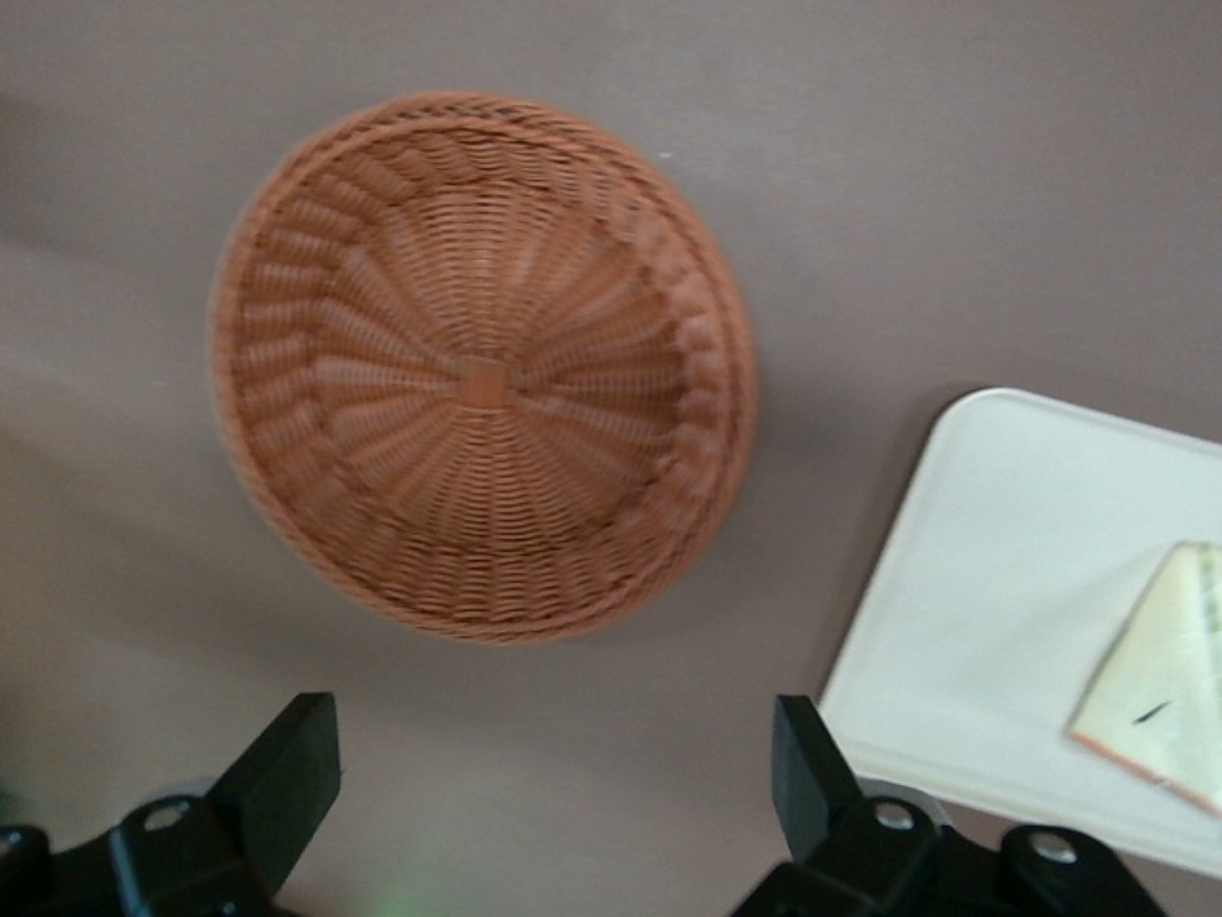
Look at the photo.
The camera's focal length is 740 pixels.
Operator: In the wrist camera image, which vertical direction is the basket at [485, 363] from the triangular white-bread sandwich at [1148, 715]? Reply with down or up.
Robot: Up.
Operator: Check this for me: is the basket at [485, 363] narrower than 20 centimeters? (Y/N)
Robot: N.
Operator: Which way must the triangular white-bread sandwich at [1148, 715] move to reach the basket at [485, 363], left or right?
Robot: Left.
